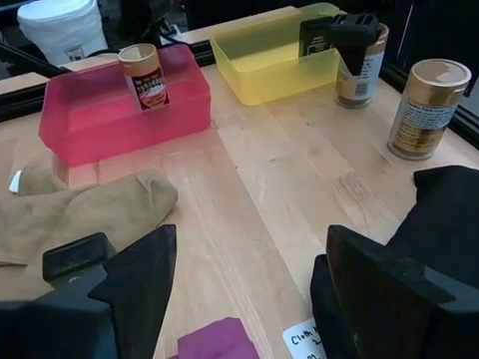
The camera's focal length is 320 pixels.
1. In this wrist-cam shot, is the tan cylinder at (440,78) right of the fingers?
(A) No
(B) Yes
(B) Yes
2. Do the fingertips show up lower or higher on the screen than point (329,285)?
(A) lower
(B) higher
(B) higher
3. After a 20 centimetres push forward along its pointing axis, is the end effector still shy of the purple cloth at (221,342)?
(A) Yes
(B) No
(B) No
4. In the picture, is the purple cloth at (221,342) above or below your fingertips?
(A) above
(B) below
(B) below
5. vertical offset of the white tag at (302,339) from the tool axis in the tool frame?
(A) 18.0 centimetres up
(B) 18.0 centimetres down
(B) 18.0 centimetres down
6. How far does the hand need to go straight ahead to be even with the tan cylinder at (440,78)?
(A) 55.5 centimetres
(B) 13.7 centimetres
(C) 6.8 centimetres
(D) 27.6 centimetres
(D) 27.6 centimetres
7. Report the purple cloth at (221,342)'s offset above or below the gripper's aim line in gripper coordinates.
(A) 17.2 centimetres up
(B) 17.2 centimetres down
(B) 17.2 centimetres down
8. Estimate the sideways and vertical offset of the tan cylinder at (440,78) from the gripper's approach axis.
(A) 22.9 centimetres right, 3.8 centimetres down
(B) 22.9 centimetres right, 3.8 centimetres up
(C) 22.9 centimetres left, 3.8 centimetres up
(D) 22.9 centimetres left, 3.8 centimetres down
(B) 22.9 centimetres right, 3.8 centimetres up
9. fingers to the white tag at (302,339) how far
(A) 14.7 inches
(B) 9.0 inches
(B) 9.0 inches
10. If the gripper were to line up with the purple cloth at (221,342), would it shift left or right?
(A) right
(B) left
(B) left
